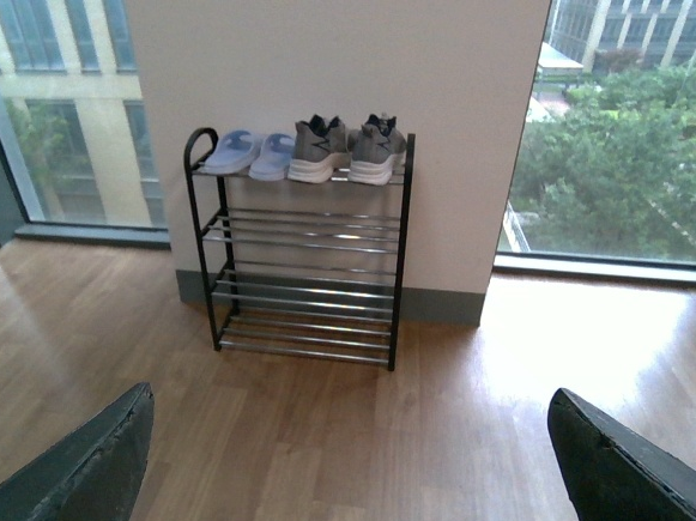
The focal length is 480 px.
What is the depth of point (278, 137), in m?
1.090
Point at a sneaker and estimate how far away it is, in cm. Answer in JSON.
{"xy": [321, 144], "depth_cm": 97.4}
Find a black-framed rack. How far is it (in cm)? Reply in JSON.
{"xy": [330, 323], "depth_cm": 140.5}
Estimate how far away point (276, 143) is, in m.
1.077
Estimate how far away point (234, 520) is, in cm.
91.6
